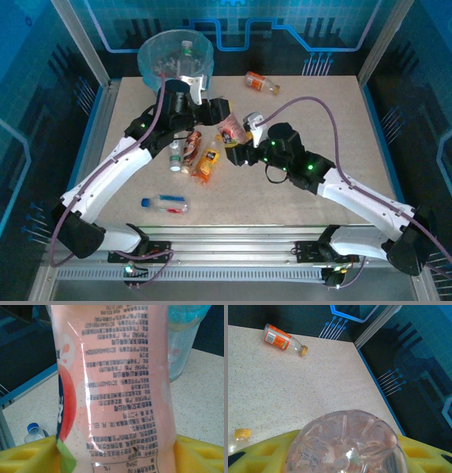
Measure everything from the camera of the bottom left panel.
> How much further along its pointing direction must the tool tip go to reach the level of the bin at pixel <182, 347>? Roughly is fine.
31 centimetres more.
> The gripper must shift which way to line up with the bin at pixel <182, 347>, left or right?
Should be right.
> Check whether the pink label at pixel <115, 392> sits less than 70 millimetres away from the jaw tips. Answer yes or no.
Yes
